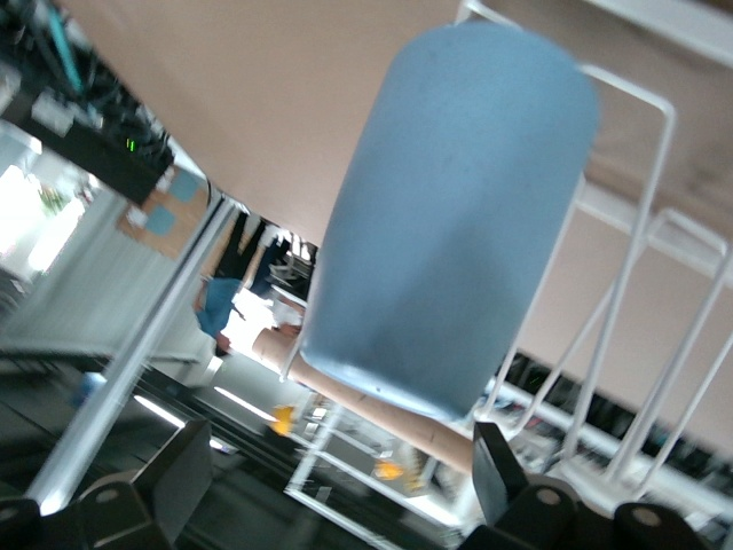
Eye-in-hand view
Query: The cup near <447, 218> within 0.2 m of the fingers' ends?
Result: yes
